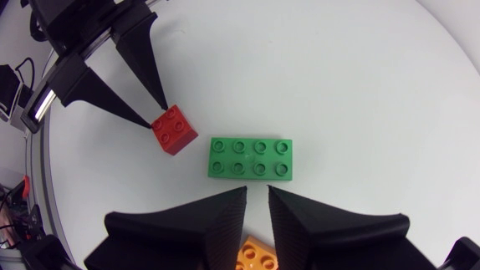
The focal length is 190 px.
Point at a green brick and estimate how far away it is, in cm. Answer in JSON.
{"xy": [250, 157], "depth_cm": 14.1}
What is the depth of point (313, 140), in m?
0.164
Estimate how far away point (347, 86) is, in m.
0.179
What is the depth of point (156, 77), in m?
0.126
